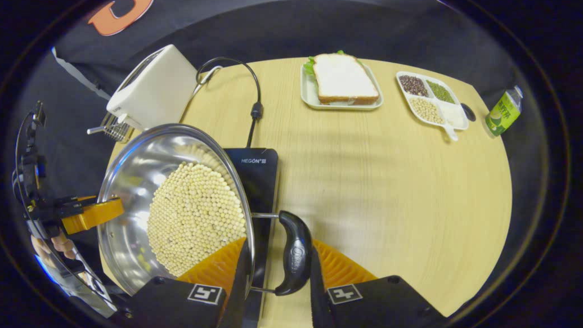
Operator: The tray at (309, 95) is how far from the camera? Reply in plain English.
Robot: Roughly 12.5 in from the viewpoint.
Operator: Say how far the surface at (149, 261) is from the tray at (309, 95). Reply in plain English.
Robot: Around 16.7 in, point to point.
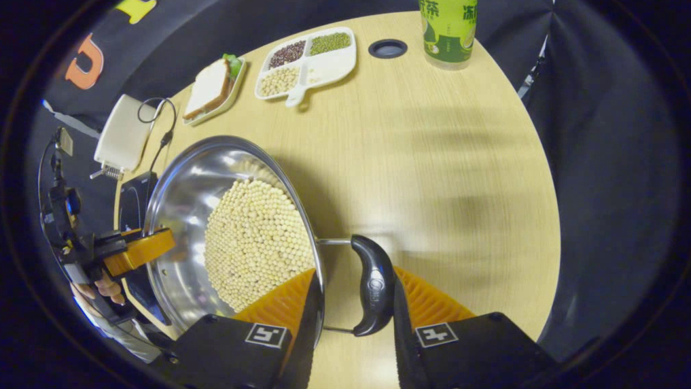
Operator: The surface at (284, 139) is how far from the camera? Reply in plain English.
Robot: Roughly 10.2 in from the viewpoint.
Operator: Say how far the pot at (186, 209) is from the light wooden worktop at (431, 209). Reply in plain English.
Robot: Around 11.9 in, point to point.
